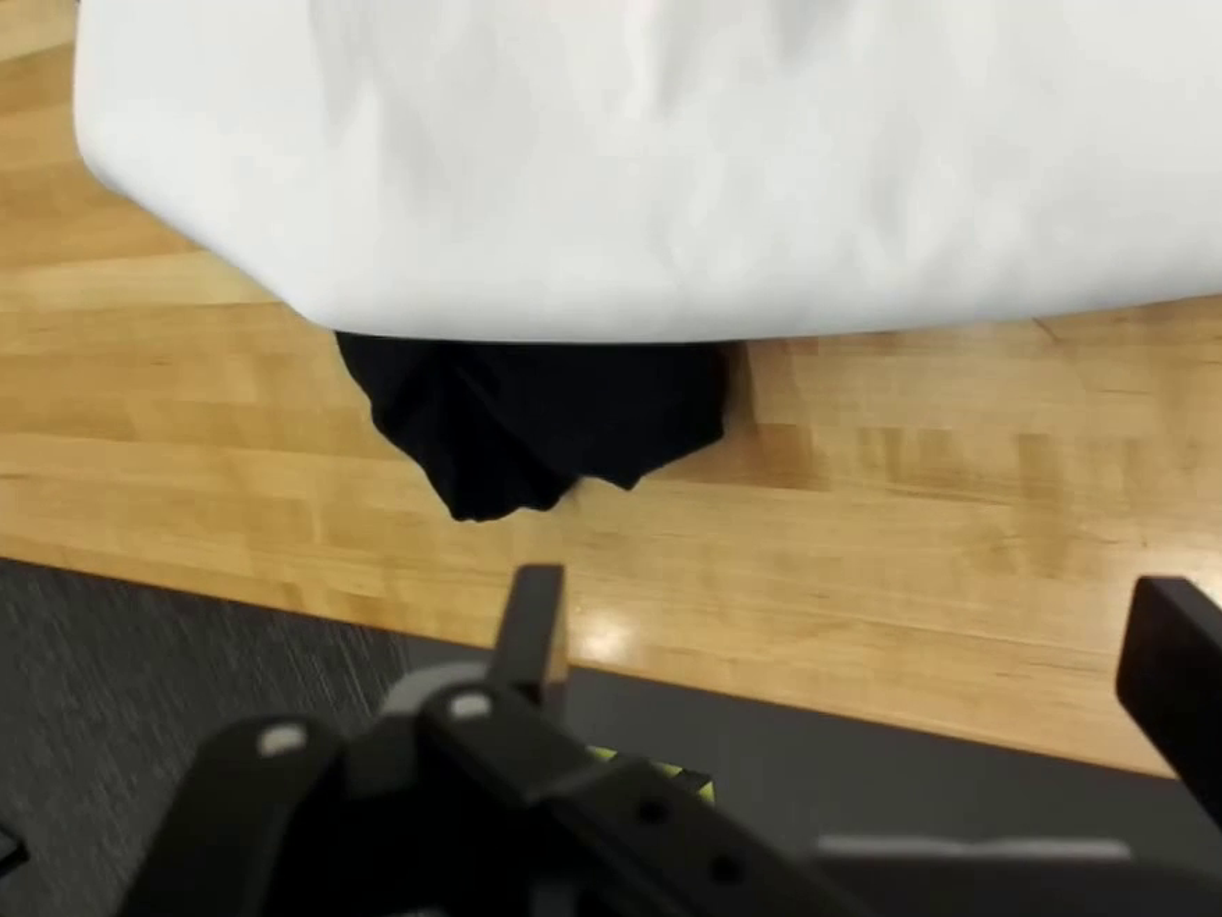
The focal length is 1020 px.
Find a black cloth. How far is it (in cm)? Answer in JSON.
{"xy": [553, 418], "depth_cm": 37.6}
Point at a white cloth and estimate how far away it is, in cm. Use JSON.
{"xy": [748, 155], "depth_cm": 30.0}
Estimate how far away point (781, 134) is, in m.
0.30
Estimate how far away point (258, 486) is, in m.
0.55
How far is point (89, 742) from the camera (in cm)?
289.1
